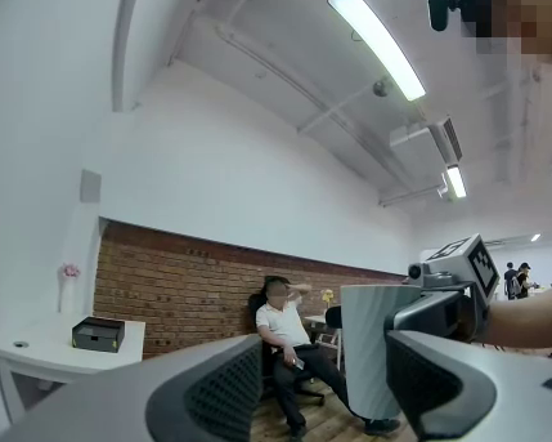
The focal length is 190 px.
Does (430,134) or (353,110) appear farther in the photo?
(353,110)

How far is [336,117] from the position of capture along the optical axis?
2.139 metres

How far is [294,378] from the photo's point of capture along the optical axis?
0.998m

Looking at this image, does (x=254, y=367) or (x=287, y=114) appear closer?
(x=254, y=367)

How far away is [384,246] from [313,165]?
2.003 meters

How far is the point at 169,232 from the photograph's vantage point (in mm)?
1437

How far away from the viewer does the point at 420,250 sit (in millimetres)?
3654

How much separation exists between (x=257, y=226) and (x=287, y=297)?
0.697 m

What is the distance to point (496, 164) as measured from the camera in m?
1.995

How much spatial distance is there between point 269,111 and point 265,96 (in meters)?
0.187

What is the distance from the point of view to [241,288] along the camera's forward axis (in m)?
1.740

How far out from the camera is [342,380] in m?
1.115

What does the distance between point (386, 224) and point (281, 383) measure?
327.6 centimetres

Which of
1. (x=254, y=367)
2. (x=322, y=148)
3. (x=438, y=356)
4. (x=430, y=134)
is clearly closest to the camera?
(x=438, y=356)

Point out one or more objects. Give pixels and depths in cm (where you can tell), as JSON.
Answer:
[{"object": "seated person", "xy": [282, 330], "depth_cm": 141.9}, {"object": "bench", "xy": [46, 352]}]

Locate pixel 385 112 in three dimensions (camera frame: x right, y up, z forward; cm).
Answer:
(125.2, 138.0, 199.7)

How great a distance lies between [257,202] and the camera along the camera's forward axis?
187.9 centimetres

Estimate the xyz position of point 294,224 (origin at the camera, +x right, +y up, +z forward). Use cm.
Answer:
(18.7, -3.9, 206.5)
